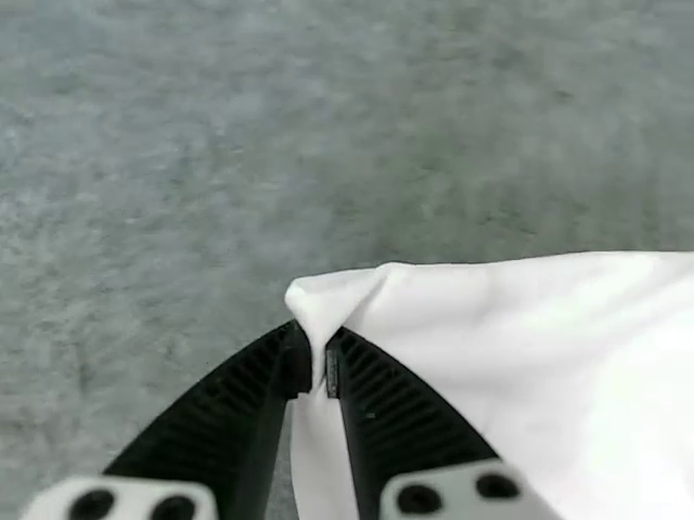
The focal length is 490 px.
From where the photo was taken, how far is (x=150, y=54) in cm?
19.2

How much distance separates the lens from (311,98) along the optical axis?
204 millimetres

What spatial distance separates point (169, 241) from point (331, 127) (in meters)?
0.080

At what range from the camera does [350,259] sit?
8.08 inches

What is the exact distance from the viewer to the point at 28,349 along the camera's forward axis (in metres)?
0.181

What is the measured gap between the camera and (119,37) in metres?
0.190

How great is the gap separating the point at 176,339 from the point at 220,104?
0.309 ft

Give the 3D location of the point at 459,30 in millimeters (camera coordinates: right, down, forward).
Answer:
(55, -98, 218)

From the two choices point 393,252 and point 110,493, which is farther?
point 393,252

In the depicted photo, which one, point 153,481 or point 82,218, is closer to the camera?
point 153,481

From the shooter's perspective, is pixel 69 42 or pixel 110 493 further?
pixel 69 42

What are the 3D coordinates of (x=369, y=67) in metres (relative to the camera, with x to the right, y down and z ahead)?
(0.015, -0.079, 0.210)

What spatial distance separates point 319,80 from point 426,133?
0.051 metres

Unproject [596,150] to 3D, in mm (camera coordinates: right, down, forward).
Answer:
(123, -49, 232)

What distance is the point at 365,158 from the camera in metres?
0.208

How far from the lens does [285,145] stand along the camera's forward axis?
20.1 cm

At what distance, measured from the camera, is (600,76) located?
0.767 ft

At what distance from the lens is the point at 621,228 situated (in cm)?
23.3

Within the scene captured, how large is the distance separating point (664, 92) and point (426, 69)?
0.408 feet

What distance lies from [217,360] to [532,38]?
198 mm

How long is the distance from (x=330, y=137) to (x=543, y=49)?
110 millimetres
